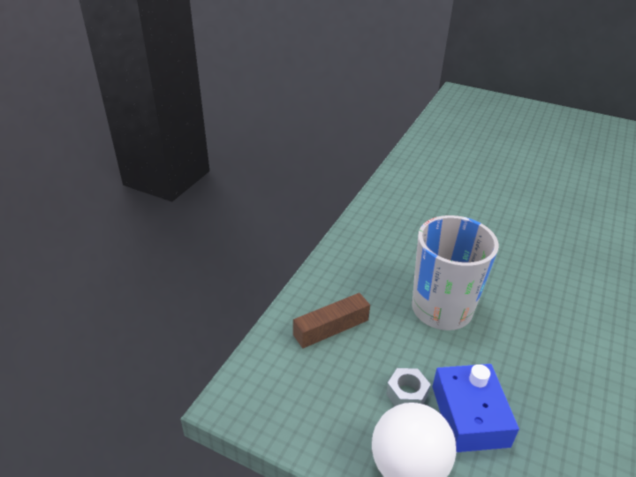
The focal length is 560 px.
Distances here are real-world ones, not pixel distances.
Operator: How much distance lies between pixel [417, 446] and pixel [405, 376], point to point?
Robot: around 10.5 cm
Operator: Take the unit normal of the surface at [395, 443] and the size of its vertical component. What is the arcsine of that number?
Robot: around 47°
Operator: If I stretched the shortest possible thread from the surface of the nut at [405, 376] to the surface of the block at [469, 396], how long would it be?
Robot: around 0.7 cm
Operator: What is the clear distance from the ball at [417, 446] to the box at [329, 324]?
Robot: around 11.4 cm
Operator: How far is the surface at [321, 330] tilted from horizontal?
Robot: around 90°
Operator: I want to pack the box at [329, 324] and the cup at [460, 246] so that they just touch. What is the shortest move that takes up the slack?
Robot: around 4.8 cm
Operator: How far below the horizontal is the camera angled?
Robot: around 39°
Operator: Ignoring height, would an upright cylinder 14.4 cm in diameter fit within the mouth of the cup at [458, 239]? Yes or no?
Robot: no
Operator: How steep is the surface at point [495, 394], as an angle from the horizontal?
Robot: around 0°
